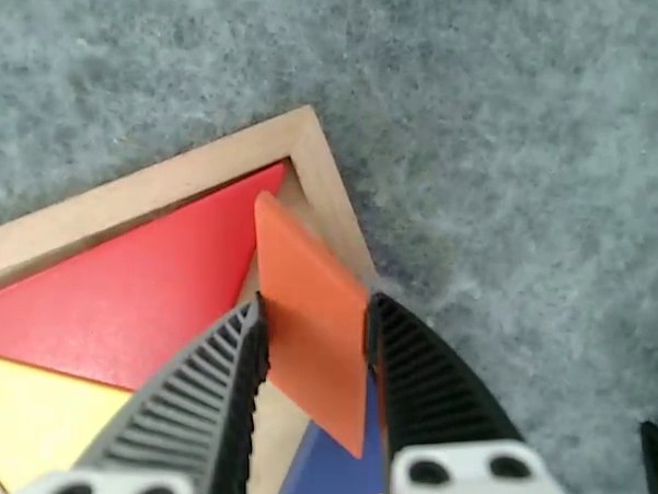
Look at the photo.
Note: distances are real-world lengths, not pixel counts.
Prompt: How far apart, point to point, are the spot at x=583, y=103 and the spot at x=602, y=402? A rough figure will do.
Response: ~9 centimeters.

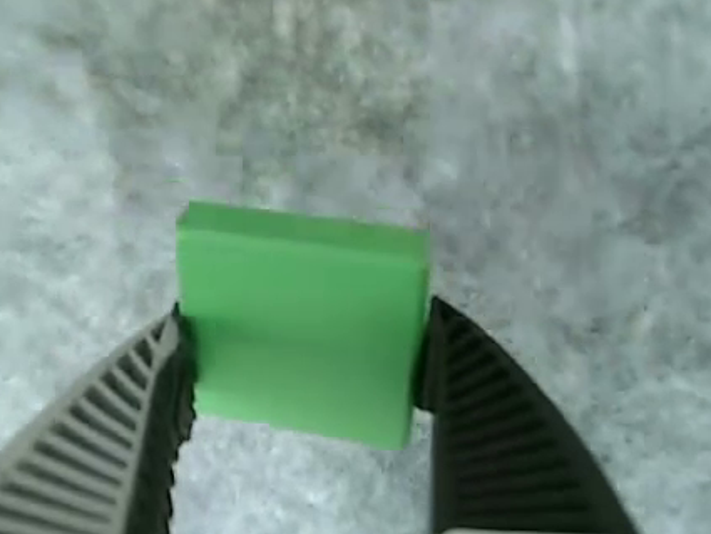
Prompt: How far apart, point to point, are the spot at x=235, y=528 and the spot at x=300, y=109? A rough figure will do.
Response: ~11 centimeters.

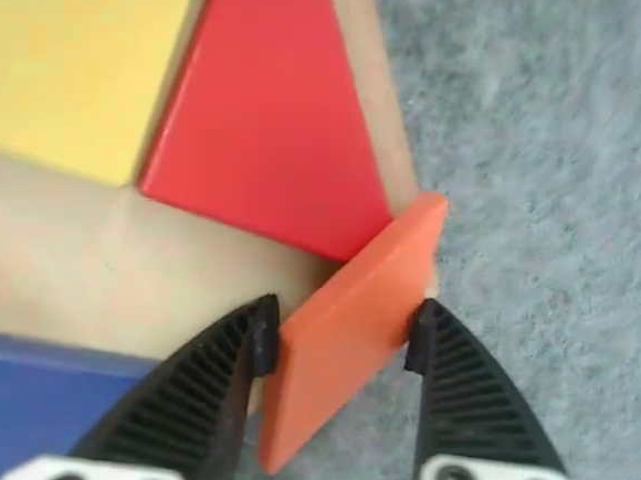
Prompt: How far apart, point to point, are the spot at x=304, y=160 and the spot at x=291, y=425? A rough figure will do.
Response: ~6 centimeters.

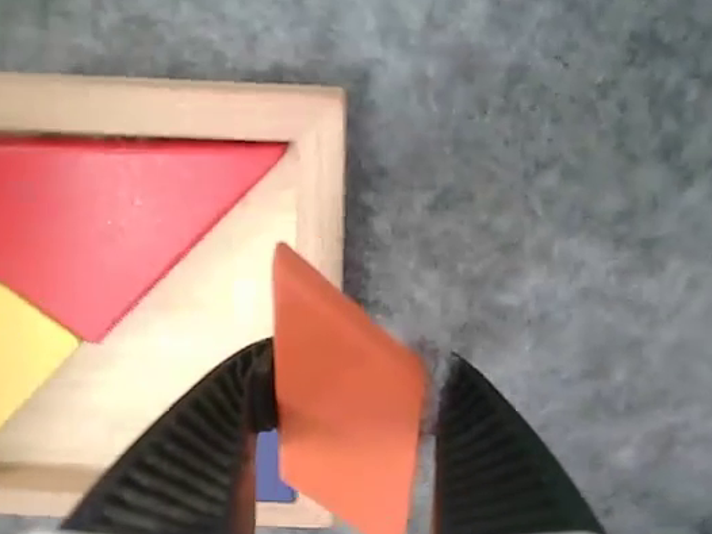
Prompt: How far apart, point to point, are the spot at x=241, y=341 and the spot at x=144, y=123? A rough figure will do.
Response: ~6 centimeters.

